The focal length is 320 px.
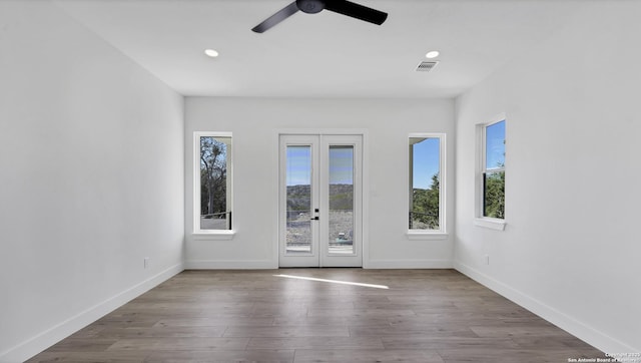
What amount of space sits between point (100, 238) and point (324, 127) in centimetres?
324

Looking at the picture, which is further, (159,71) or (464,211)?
(464,211)

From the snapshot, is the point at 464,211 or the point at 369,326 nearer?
the point at 369,326

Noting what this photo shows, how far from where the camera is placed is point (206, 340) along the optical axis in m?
2.57

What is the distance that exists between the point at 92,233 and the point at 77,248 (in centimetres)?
21

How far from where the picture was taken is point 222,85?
440cm

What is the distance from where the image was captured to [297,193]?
16.8 feet

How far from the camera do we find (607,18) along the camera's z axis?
2.39m

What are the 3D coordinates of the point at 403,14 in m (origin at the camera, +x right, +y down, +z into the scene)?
(0.68, -1.38, 2.64)

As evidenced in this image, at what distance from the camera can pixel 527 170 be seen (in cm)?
330

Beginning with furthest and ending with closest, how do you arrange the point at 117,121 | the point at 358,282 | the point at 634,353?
1. the point at 358,282
2. the point at 117,121
3. the point at 634,353

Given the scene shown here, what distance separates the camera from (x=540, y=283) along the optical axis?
308 cm

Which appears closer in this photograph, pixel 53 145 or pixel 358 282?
pixel 53 145

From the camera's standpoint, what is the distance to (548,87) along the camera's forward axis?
3004 millimetres

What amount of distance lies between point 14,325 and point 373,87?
14.2ft

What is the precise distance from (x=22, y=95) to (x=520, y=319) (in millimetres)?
4493

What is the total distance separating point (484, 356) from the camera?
2320 mm

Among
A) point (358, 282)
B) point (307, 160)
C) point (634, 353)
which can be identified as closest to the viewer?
point (634, 353)

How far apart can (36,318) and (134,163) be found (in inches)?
68.9

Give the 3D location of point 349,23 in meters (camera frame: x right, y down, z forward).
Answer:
(0.25, -1.37, 2.77)

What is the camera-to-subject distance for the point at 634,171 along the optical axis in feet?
7.14

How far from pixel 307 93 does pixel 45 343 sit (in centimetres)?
394

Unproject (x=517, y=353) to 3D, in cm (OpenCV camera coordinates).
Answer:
(146, 127, 236)
